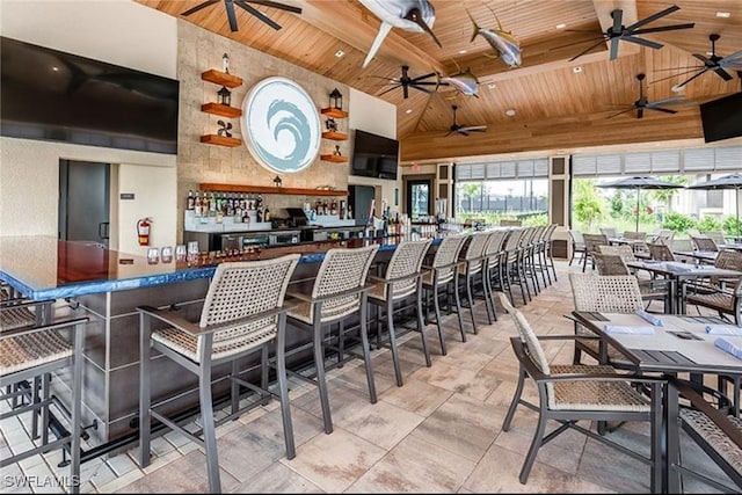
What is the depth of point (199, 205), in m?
5.715
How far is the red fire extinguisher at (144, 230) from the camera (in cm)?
535.9
